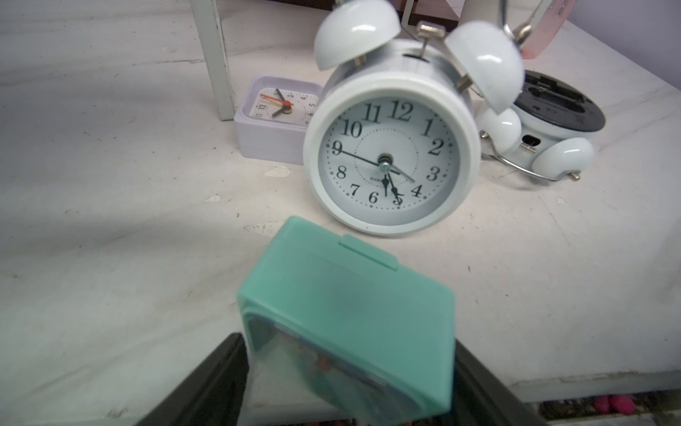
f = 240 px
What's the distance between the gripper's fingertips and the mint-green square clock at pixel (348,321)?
About 38 millimeters from the mint-green square clock at pixel (348,321).
